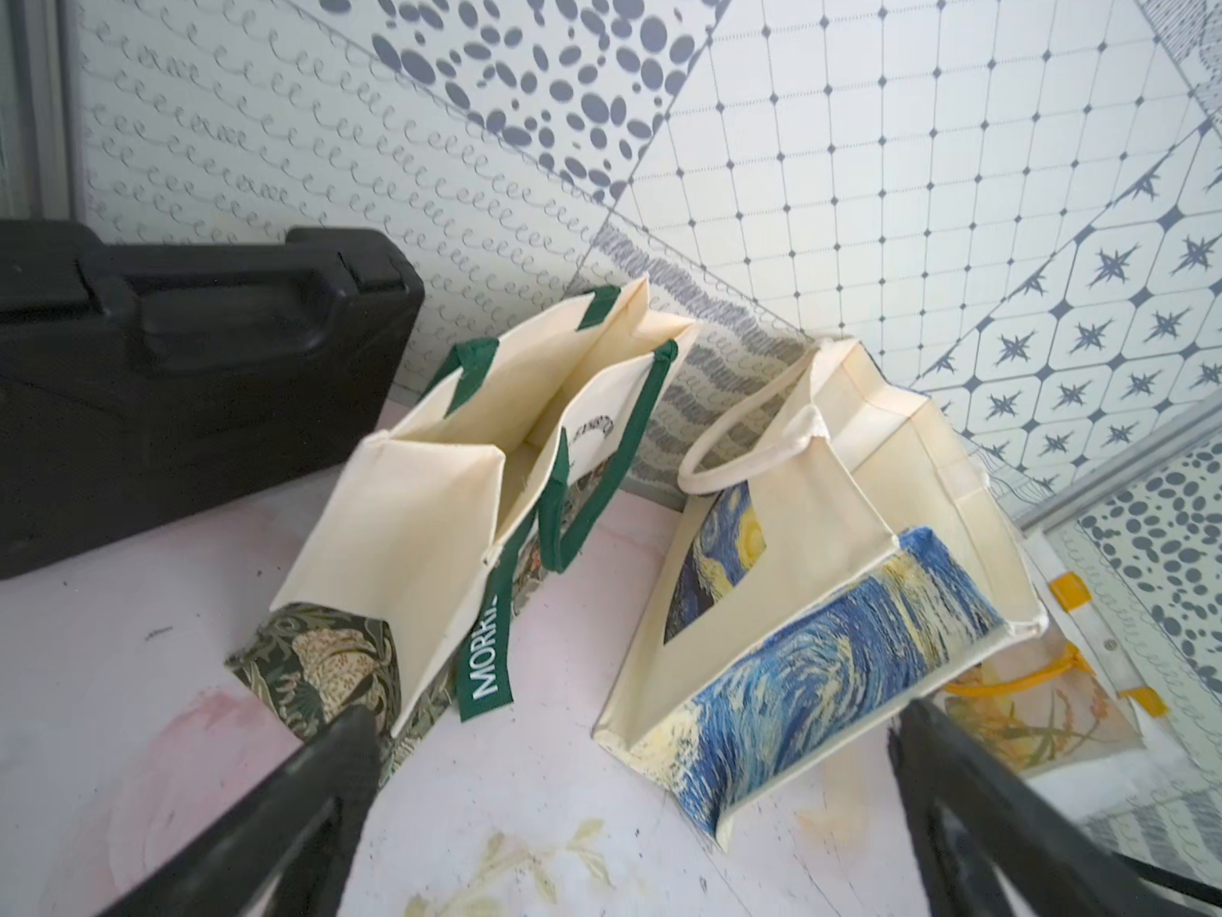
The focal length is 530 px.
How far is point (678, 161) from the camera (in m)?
0.45
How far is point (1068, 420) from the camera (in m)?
0.70
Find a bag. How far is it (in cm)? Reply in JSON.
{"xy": [844, 582], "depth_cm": 31.3}
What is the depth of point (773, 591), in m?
0.37
